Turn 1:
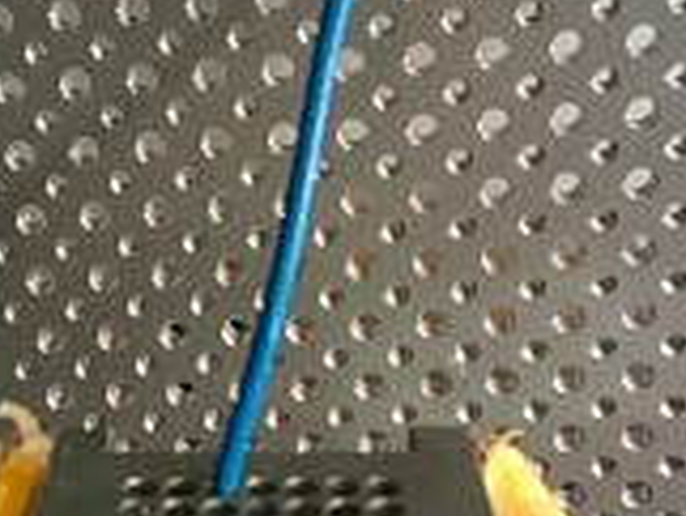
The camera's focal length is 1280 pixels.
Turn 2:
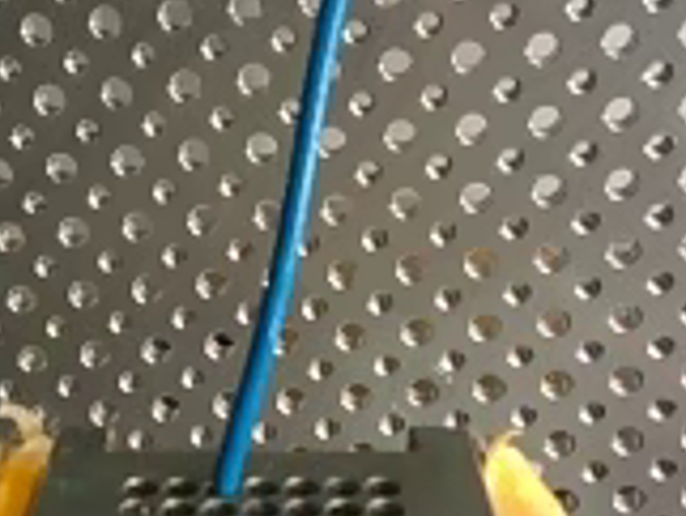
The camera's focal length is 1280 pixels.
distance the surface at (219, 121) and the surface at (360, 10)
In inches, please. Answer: Around 2.0 inches, point to point.
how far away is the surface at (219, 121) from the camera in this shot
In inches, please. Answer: Roughly 14.5 inches from the viewpoint.
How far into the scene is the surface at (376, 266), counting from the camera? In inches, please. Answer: 15.0 inches, roughly.
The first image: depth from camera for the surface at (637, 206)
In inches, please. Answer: 14.8 inches.
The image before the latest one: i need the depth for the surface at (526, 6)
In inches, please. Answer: Approximately 14.2 inches.
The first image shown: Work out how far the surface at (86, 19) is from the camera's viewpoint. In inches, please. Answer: That's 14.4 inches.
